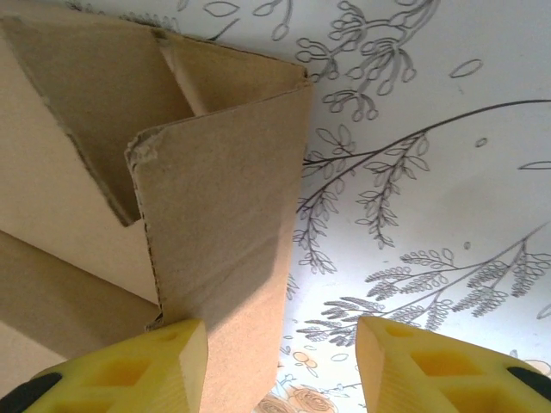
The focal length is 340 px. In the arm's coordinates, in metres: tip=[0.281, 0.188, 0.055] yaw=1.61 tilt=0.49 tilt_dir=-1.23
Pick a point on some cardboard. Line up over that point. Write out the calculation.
Cardboard: at (157, 85)
Going straight down, the gripper lands at: (333, 242)
Error right in the image ≈ -0.064 m
Error up in the image ≈ 0.054 m
Image right, in the arm's axes = (cos(yaw), sin(yaw)) = (cos(1.61), sin(1.61)) = (-0.039, 0.999)
Image up, in the arm's axes = (-sin(yaw), cos(yaw)) = (-0.999, -0.039)
Move = error right * image right + error up * image up = -0.064 * (-0.039, 0.999) + 0.054 * (-0.999, -0.039) = (-0.051, -0.066) m
New position = tip + move = (0.281, 0.188) + (-0.051, -0.066) = (0.230, 0.122) m
Distance to move = sqrt((-0.051)^2 + (-0.066)^2) = 0.083 m
Lined up to begin with (within 0.02 m)? 0.083 >= 0.02, so no
